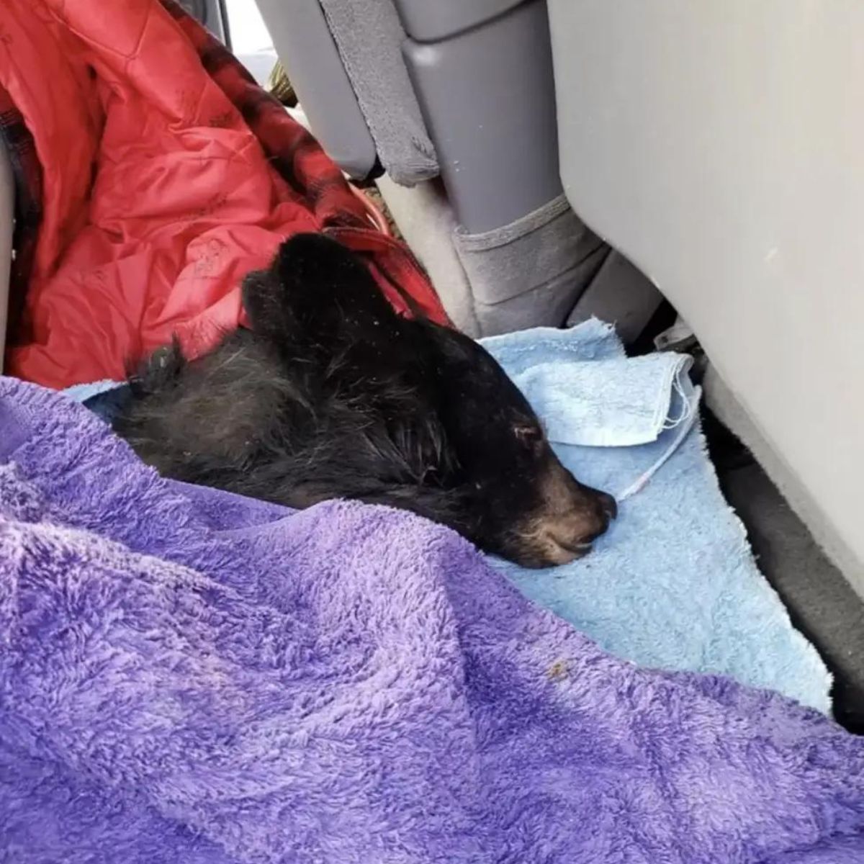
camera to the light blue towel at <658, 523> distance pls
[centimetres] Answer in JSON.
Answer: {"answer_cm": 123.5}
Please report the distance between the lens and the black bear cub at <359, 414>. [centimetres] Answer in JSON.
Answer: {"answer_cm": 116.4}
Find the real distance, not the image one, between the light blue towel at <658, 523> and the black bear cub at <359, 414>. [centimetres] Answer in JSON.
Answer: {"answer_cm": 24.7}
